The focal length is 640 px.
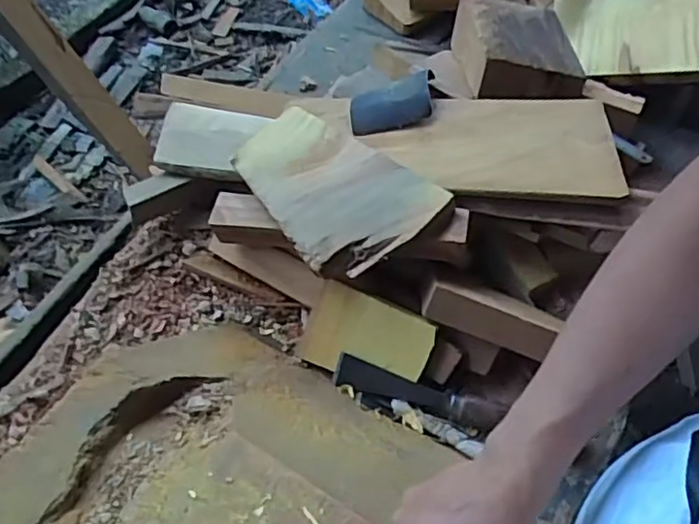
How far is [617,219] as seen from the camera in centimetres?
65.7

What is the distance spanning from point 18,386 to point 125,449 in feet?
0.901

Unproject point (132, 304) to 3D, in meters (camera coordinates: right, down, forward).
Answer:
(-0.265, 0.052, 0.786)

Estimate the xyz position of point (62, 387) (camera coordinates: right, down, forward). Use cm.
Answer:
(-32.3, 14.2, 72.7)

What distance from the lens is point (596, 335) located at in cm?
36.8

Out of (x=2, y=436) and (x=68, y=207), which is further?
(x=68, y=207)

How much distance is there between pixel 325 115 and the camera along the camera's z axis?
782 millimetres

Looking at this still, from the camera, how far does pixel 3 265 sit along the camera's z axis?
1486mm

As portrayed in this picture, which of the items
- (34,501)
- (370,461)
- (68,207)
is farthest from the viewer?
(68,207)

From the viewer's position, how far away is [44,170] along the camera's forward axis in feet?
5.309

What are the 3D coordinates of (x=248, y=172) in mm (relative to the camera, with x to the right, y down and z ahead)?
(-113, -101, 717)

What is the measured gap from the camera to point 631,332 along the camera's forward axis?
14.36 inches

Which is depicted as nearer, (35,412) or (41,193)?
(35,412)

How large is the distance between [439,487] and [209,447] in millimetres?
204

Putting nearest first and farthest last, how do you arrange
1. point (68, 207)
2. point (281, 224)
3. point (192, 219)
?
point (281, 224) → point (192, 219) → point (68, 207)

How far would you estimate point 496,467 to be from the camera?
1.278 ft

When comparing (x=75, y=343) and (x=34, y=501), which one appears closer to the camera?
(x=34, y=501)

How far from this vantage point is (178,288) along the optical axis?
797mm

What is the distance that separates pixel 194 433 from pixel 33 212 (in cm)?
119.8

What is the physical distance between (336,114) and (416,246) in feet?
0.728

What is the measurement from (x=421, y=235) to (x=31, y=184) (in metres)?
1.276

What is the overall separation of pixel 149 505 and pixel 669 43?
890 millimetres

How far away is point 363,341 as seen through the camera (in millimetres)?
686
